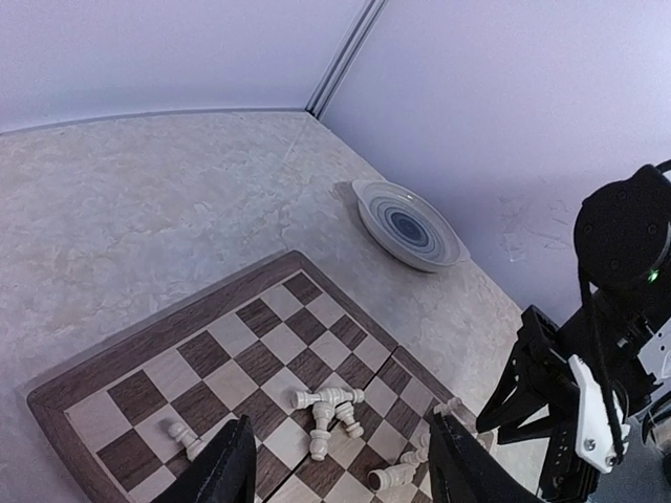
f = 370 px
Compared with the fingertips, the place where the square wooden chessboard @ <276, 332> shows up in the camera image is higher.
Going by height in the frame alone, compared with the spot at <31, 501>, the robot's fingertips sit higher.
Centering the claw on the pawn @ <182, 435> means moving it 9.8 cm to the left and 10.5 cm down.
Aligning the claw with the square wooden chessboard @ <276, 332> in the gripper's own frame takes 5.0 cm to the left and 10.3 cm down.
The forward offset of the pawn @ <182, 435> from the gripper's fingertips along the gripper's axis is 6.8 cm.
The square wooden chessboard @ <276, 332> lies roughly 20.9 cm from the fingertips.
